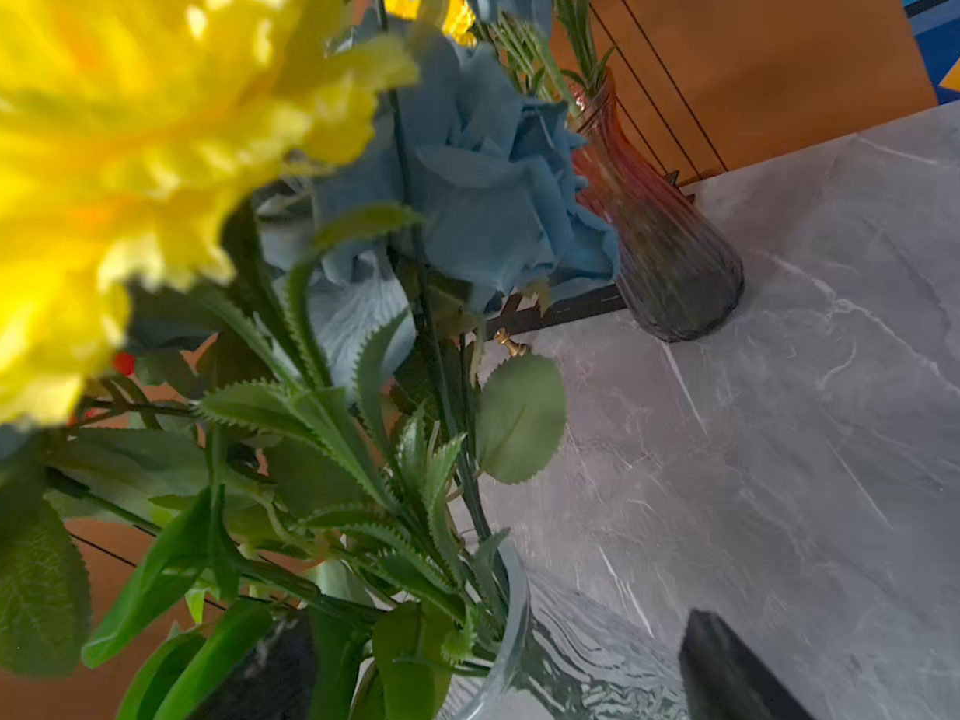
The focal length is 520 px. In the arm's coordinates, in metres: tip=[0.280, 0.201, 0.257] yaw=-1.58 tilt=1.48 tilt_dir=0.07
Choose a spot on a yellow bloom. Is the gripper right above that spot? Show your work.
Yellow bloom: pixel (117, 80)
Where the gripper would land: (500, 641)
Gap right in the picture ≈ 0.024 m (measured in the arm's xy plane; from this camera angle, the point appears left of the landing spot)
Gap up in the picture ≈ 0.013 m
Picture right, in the arm's axes = (cos(yaw), sin(yaw)) = (cos(-1.58), sin(-1.58)) = (-0.009, -1.000)
Picture up, in the arm's axes = (-sin(yaw), cos(yaw)) = (1.000, -0.009)
Move = gap right · picture right + gap up · picture up = 0.024 · (-0.009, -1.000) + 0.013 · (1.000, -0.009) = (0.013, -0.024) m
Goal = tip + move = (0.280, 0.201) + (0.013, -0.024) = (0.293, 0.177) m
Distance to move = √(0.013² + (-0.024)²) = 0.027 m
Lined up (within 0.02 m)? 0.027 ≥ 0.02, so no
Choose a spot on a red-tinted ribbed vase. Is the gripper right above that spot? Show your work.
Red-tinted ribbed vase: pixel (682, 265)
Where the gripper would land: (500, 641)
Gap right in the picture ≈ 0.048 m
Gap up in the picture ≈ 0.359 m
Picture right, in the arm's axes = (cos(yaw), sin(yaw)) = (cos(-1.58), sin(-1.58)) = (-0.009, -1.000)
Picture up, in the arm's axes = (-sin(yaw), cos(yaw)) = (1.000, -0.009)
Move = gap right · picture right + gap up · picture up = 0.048 · (-0.009, -1.000) + 0.359 · (1.000, -0.009) = (0.359, -0.051) m
Goal = tip + move = (0.280, 0.201) + (0.359, -0.051) = (0.639, 0.150) m
Distance to move = √(0.359² + (-0.051)²) = 0.363 m
Lined up (within 0.02 m)? 0.363 ≥ 0.02, so no
